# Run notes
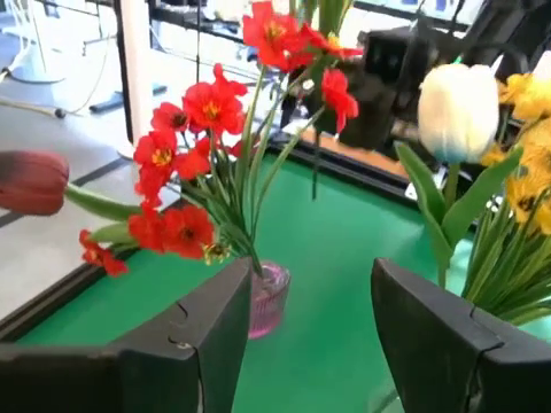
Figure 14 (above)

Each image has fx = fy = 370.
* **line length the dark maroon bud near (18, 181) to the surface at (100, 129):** 250.1cm
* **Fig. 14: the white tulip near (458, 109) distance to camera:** 16.3cm
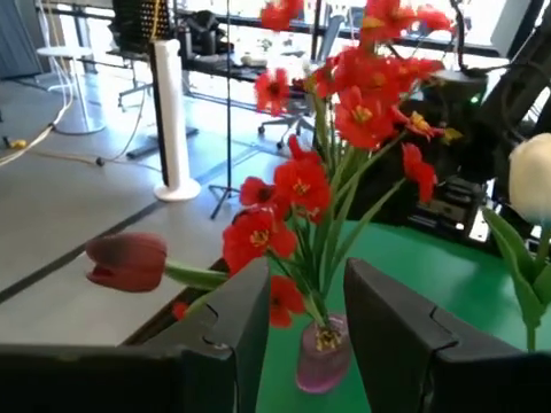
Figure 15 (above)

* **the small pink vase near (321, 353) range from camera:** 36.3cm
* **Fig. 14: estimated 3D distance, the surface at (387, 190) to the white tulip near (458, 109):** 53.4cm
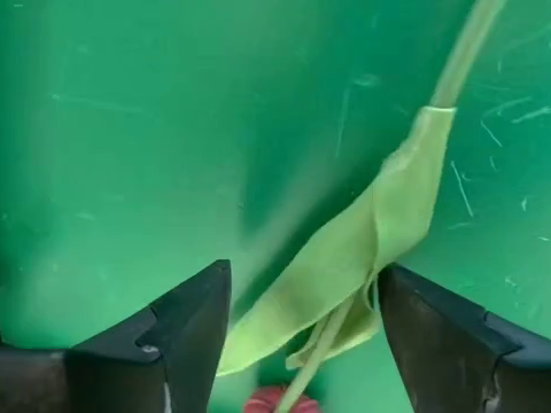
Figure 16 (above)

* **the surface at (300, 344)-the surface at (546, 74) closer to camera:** The surface at (546, 74)
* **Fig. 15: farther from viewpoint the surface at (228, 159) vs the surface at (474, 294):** The surface at (228, 159)
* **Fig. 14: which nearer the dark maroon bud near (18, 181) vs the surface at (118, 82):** The dark maroon bud near (18, 181)
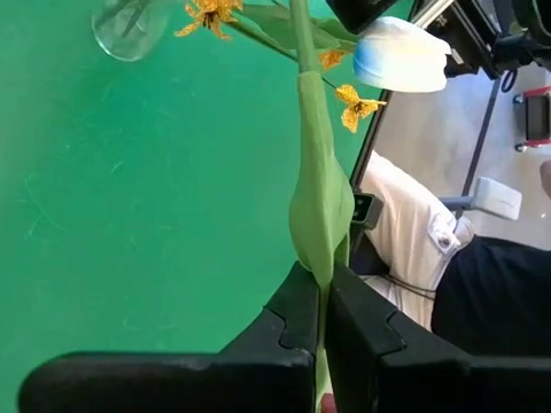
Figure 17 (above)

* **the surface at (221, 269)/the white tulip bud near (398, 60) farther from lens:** The surface at (221, 269)
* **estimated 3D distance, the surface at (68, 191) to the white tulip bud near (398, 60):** 31.6cm
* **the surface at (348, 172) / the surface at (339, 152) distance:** 3.6cm
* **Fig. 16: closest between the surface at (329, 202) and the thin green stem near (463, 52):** The thin green stem near (463, 52)
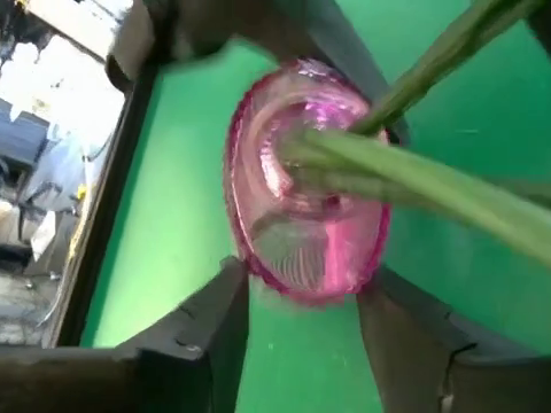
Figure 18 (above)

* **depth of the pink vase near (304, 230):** 9.7cm
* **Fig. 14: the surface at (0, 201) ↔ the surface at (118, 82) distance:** 322.7cm
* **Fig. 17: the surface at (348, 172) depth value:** 58.0cm
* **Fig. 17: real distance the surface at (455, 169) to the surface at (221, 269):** 208.8cm
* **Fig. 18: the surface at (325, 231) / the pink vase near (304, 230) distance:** 0.5cm
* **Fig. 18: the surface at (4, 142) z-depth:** 403.7cm
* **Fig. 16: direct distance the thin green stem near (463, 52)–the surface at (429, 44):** 0.7cm
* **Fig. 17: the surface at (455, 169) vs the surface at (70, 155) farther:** The surface at (455, 169)
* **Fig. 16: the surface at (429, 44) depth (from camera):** 7.8cm
